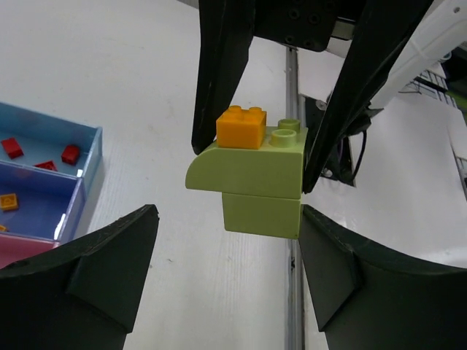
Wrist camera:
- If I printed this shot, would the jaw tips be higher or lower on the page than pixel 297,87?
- lower
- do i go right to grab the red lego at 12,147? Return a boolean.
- false
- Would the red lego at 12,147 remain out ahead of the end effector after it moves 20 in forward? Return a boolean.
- false
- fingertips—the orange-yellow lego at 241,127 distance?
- ~5.8 cm
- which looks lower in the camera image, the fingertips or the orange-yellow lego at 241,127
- the fingertips
